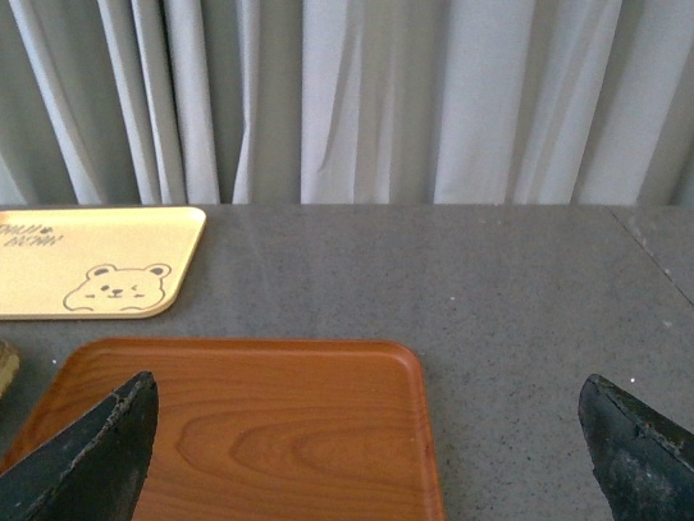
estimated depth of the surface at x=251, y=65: 60.2 centimetres
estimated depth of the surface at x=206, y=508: 32.8 centimetres
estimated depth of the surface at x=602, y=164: 67.3 centimetres
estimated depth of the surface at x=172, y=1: 56.4 centimetres
